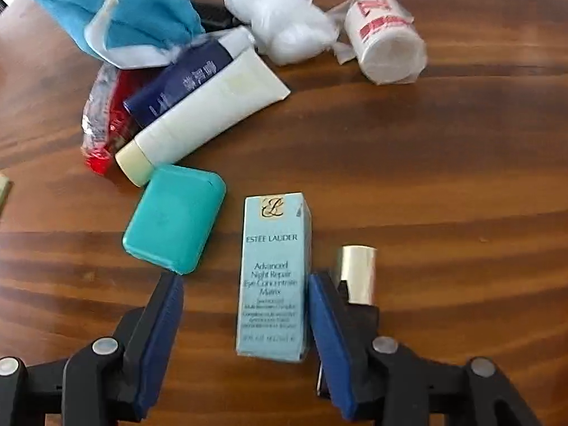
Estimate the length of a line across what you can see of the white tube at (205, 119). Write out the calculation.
True size ≈ 9.9 cm
Opposite edges: (129, 178), (270, 70)
Size in the image = √((270 - 129)² + (178 - 70)²) = 178 px
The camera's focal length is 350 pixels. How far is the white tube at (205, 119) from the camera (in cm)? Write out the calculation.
Distance = focal length × true size / size in the image = 350 × 9.9 / 178 = 19.5 cm
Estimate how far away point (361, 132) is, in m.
0.168
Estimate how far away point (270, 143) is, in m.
0.180
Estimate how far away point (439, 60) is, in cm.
17.4
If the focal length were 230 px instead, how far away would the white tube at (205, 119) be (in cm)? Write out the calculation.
Distance = focal length × true size / size in the image = 230 × 9.9 / 178 = 12.8 cm
